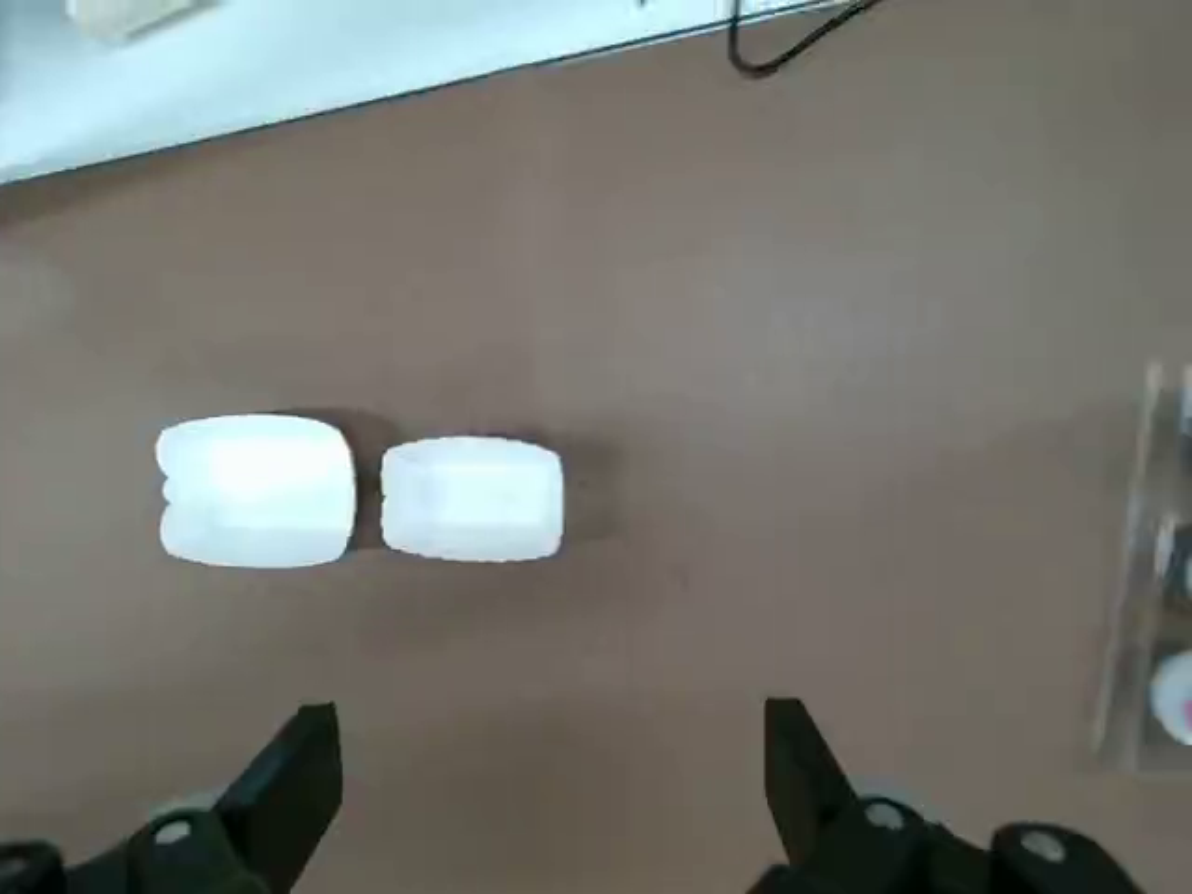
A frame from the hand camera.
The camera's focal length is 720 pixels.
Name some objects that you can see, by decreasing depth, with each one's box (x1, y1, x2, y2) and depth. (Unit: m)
round white object: [156, 415, 356, 568], 0.531 m
clear plastic tray: [1093, 365, 1192, 775], 0.517 m
round white object: [382, 436, 564, 562], 0.510 m

